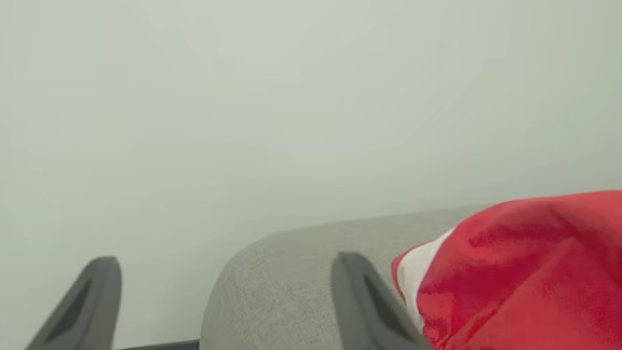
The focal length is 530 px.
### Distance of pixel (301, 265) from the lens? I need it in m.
0.485 m

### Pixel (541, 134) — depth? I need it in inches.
35.8 in

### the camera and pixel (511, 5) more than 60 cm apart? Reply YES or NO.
YES

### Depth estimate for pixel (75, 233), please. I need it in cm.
75.8 cm

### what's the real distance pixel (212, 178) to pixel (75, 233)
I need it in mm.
223 mm

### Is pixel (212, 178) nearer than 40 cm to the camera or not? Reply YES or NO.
NO

